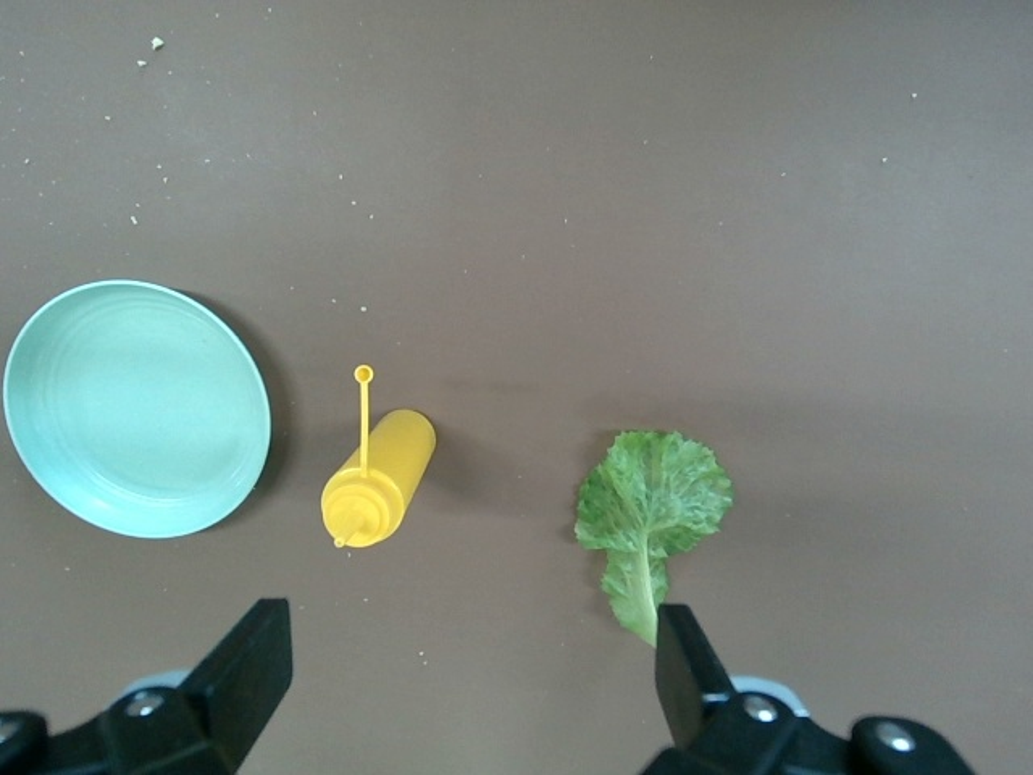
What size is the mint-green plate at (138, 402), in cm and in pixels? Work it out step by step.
Real span ≈ 19.8 cm
Opposite edges: (38, 310), (234, 506)
Span in the image = sqrt((234 - 38)^2 + (506 - 310)^2) = 277 px
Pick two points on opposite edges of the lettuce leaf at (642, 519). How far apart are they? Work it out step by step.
Real span ≈ 13.6 cm
Opposite edges: (604, 590), (686, 440)
Span in the image = sqrt((686 - 604)^2 + (590 - 440)^2) = 171 px
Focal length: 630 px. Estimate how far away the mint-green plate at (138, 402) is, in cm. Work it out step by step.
Depth = focal length * real span / span in the image = 630 * 19.8 / 277 = 45.0 cm
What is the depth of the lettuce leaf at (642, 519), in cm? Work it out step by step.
Depth = focal length * real span / span in the image = 630 * 13.6 / 171 = 50.1 cm
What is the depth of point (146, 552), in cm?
51.6
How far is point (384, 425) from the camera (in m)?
0.448
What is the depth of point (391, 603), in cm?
52.4
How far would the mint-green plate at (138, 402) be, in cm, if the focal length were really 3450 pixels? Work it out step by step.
Depth = focal length * real span / span in the image = 3450 * 19.8 / 277 = 246.6 cm
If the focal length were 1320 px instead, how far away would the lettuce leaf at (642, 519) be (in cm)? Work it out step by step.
Depth = focal length * real span / span in the image = 1320 * 13.6 / 171 = 105.0 cm
